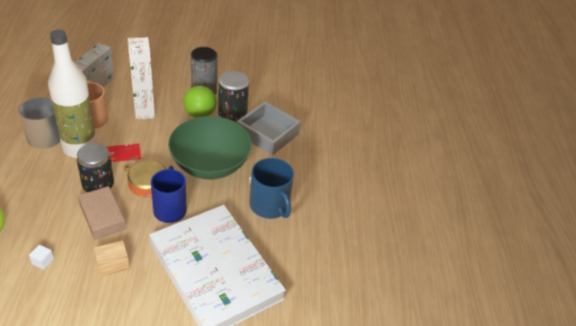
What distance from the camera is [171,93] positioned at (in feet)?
5.20

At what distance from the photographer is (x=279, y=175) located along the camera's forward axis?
4.382 feet

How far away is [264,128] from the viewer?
1.51 meters

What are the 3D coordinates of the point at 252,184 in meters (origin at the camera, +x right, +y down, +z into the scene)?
(-0.074, 0.046, 1.275)

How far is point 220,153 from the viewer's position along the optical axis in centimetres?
143.4

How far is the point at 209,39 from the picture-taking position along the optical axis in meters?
1.78

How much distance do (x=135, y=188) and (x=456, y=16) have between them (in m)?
1.26

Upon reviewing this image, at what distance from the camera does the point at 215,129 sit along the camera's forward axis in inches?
56.74

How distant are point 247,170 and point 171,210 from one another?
22.8 cm

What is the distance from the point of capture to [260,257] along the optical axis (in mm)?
1195

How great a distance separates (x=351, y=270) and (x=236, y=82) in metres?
0.53

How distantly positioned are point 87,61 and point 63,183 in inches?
13.00

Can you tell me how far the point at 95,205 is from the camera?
4.109ft

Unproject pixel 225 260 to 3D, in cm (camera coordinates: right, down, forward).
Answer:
(-12.2, 18.9, 118.3)

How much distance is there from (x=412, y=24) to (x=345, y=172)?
2.452 feet

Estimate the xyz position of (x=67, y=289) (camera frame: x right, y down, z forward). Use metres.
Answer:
(-0.410, 0.235, 1.142)

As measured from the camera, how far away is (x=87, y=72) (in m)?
1.48

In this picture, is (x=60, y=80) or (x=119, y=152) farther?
(x=119, y=152)

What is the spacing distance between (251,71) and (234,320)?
78.6 cm

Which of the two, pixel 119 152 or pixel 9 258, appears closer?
pixel 9 258
